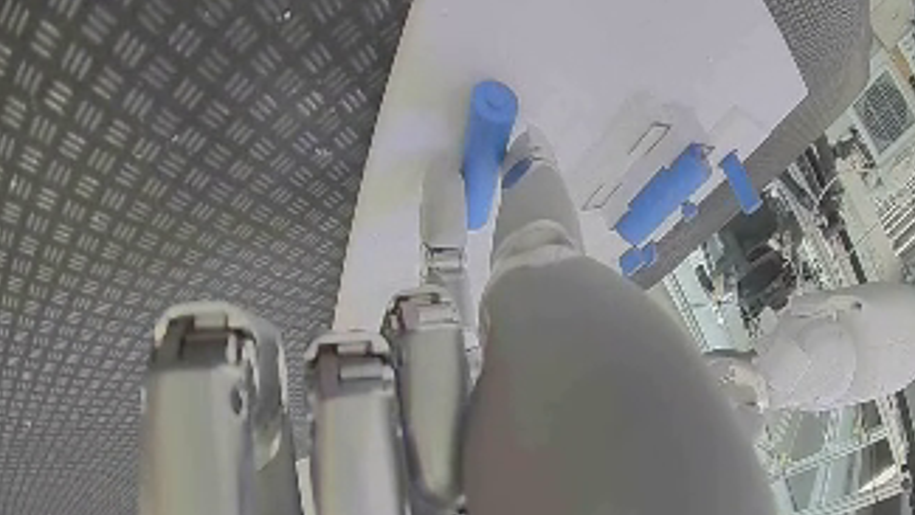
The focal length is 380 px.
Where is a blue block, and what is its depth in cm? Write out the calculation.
Position in the image: (665, 192)
Edge pixels: (622, 236), (705, 152)
Size in the image = √((705 − 622)² + (236 − 152)²) = 118 px
Physical size ≈ 6.3 cm
Distance from the camera = focal length × physical size / size in the image = 380 × 6.3 / 118 = 20.3 cm
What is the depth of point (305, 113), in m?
0.09
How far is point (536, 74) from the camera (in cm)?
12.1
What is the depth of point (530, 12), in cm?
9.9
